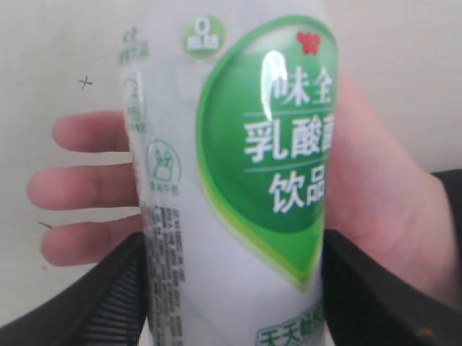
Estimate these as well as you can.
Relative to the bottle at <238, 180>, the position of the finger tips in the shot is lower.
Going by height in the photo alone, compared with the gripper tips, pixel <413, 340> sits lower.
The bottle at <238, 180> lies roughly 0.047 meters from the fingertips.
